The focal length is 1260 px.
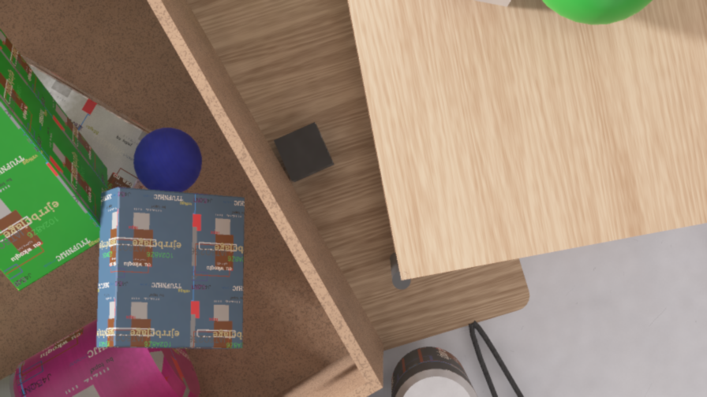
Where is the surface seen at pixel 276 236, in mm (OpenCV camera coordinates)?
(-54, 27, 885)

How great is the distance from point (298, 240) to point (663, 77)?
205mm

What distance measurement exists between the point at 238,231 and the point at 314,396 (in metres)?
0.106

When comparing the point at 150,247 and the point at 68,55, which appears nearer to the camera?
the point at 150,247

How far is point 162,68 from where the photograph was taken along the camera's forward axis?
88.9 centimetres

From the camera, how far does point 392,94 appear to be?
0.604 meters

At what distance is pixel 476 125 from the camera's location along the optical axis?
0.603 meters

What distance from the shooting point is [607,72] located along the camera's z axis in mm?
602

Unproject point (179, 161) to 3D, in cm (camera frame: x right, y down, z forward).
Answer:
(-10.7, -2.3, 77.8)

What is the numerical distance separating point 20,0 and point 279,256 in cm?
25.7

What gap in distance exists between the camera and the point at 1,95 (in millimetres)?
687

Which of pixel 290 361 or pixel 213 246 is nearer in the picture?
pixel 213 246

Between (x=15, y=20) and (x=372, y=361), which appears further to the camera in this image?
(x=15, y=20)

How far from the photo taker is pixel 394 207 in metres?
0.604

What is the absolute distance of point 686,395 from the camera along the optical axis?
883 mm

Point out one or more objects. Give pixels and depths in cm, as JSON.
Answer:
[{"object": "ball", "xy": [167, 160], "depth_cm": 77.6}, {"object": "cube", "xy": [304, 152], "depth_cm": 85.8}, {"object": "box", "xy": [170, 270], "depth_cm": 71.3}]

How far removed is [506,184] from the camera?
60.2cm

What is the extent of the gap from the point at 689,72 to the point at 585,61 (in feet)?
0.161
